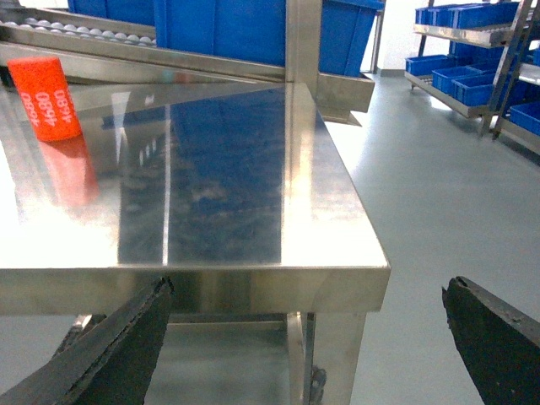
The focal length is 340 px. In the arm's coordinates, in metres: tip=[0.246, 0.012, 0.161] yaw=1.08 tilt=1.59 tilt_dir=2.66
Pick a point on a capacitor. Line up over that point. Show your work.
Capacitor: pixel (45, 97)
Where the gripper would land: (299, 401)
Offset right in the picture ≈ -0.263 m
Offset up in the picture ≈ 0.287 m
Picture right, in the arm's axes = (cos(yaw), sin(yaw)) = (cos(1.08), sin(1.08)) = (0.471, 0.882)
Picture up, in the arm's axes = (-sin(yaw), cos(yaw)) = (-0.882, 0.471)
Move = offset right × picture right + offset up × picture up = -0.263 × (0.471, 0.882) + 0.287 × (-0.882, 0.471) = (-0.377, -0.097) m
New position = tip + move = (0.246, 0.012) + (-0.377, -0.097) = (-0.131, -0.085) m
Distance to move = √((-0.377)² + (-0.097)²) = 0.389 m
Already lined up (within 0.02 m)? 0.389 ≥ 0.02, so no
